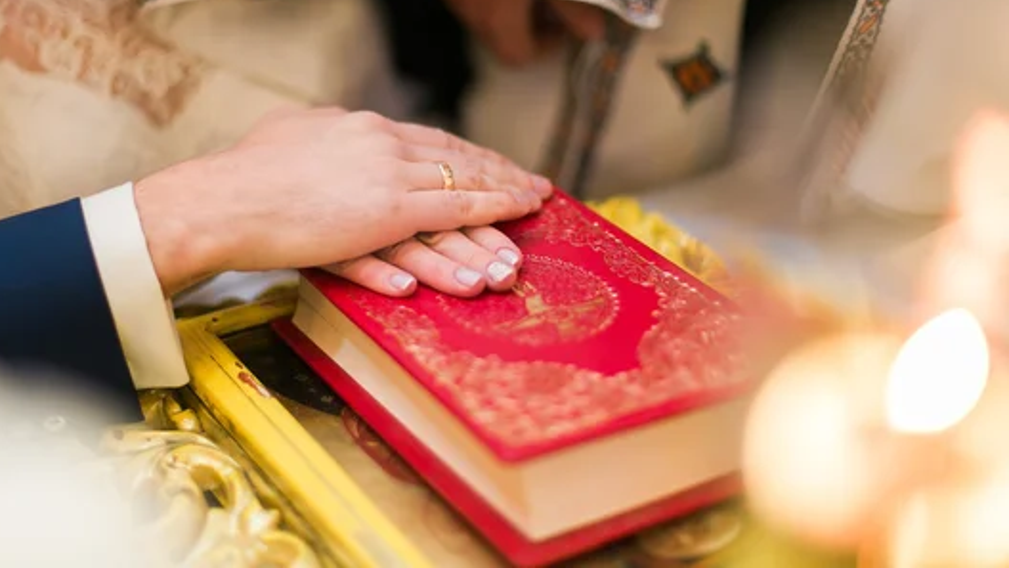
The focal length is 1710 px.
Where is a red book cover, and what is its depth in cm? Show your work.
Pixel: (562, 339)
Edges: (306, 278), (742, 339)
Size in the image = sqrt((742 - 306)^2 + (339 - 278)^2) = 440 px
Real size ≈ 19.6 cm
Depth = focal length * real size / size in the image = 1710 * 19.6 / 440 = 76.2 cm
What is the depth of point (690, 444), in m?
0.729
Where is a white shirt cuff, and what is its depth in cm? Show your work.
Pixel: (134, 291)
Edges: (104, 192), (165, 387)
Size in the image = sqrt((165 - 104)^2 + (387 - 192)^2) = 204 px
Real size ≈ 9.7 cm
Depth = focal length * real size / size in the image = 1710 * 9.7 / 204 = 81.3 cm
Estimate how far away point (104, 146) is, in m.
0.978
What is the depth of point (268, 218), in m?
0.830
